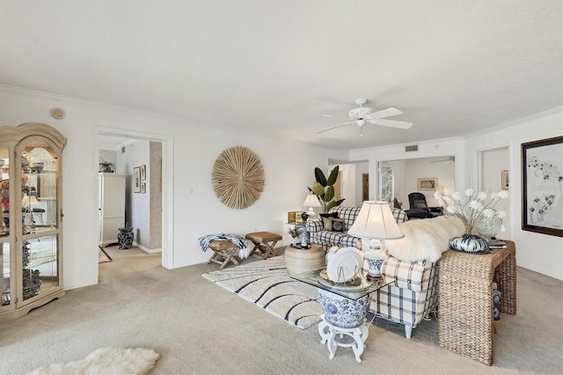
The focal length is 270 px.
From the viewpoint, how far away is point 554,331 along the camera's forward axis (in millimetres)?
2379

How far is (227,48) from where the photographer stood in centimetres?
208

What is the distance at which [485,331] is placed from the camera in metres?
1.92

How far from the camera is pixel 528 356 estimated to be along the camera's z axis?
2.03 metres

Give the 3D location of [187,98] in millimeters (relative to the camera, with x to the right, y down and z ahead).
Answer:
(-1128, -1075, 3232)

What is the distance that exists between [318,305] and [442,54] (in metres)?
2.58

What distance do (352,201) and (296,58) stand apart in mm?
8066

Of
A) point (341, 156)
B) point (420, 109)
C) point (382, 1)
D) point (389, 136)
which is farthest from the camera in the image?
point (341, 156)

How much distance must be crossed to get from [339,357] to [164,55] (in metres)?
2.73

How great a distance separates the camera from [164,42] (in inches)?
78.9

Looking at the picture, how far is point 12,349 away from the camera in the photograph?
207 centimetres

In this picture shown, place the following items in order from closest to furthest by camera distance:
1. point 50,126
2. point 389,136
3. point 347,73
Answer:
point 347,73 → point 50,126 → point 389,136

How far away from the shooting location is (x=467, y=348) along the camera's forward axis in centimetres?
199

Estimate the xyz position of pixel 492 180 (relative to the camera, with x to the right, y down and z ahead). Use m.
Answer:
(5.19, -0.16, 6.61)

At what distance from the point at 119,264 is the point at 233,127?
9.68ft

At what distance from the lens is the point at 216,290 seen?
328cm

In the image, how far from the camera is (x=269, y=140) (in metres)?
5.50

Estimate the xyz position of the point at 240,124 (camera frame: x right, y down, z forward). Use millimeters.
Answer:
(-690, -1060, 4527)

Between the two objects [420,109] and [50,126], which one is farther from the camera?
[420,109]

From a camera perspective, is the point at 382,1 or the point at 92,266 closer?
the point at 382,1

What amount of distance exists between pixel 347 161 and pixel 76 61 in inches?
249

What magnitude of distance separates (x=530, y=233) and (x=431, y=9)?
4268 millimetres

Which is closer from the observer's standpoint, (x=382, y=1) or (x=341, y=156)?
(x=382, y=1)
